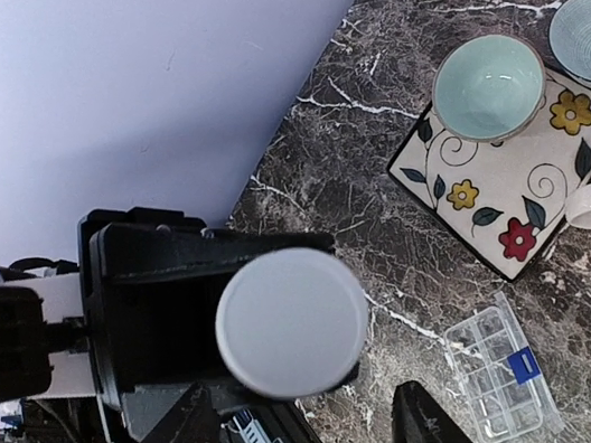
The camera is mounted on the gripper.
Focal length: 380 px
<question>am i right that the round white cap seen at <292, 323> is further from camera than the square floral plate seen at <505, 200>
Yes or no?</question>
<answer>no</answer>
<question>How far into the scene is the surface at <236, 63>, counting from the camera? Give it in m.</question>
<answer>0.605 m</answer>
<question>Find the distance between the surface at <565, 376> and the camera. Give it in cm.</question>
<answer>27.0 cm</answer>
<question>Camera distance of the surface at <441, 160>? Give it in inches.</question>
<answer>16.0 in</answer>
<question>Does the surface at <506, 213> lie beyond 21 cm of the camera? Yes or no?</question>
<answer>yes</answer>
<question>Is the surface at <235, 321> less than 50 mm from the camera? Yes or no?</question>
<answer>no</answer>
